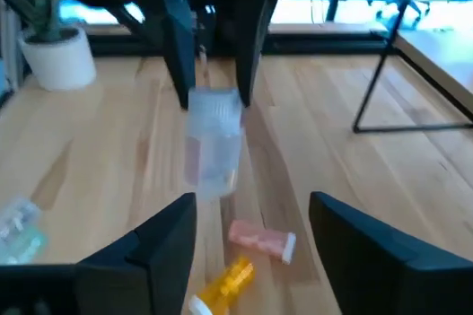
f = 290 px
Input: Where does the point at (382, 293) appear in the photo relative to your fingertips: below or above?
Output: Below.
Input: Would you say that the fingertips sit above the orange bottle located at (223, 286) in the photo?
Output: Yes.
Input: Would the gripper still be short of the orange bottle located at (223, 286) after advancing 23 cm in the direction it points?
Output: No.
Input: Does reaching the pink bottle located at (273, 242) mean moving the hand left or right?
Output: Right.
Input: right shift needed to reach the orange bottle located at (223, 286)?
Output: No.
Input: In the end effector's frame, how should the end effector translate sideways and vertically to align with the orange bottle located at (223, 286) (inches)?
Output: Left 0.7 in / down 5.4 in.
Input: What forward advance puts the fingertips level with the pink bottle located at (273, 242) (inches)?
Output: 5.2 in.
